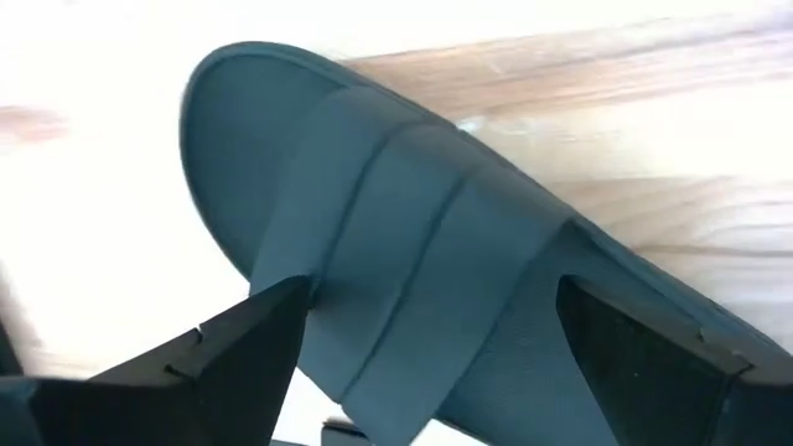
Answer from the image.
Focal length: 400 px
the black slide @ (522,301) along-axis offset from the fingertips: 3.0 cm.
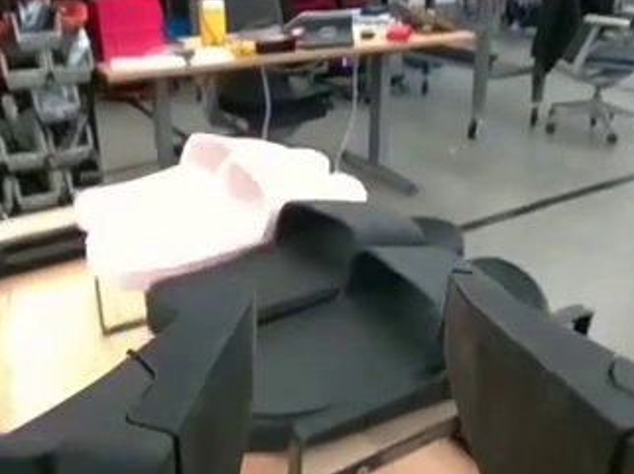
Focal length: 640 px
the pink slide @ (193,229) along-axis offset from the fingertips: 36.1 cm.
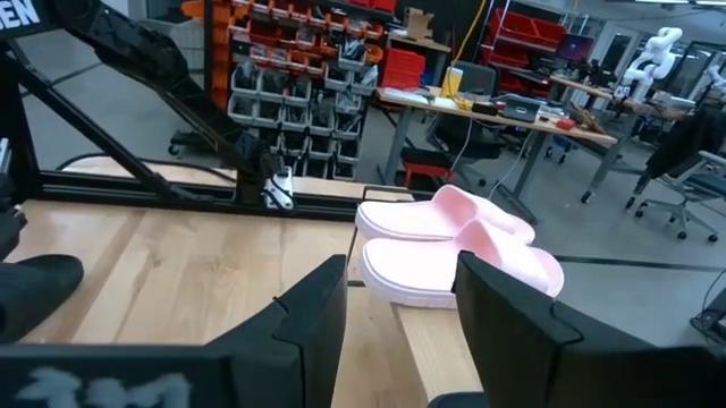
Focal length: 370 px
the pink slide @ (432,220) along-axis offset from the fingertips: 34.1 cm.
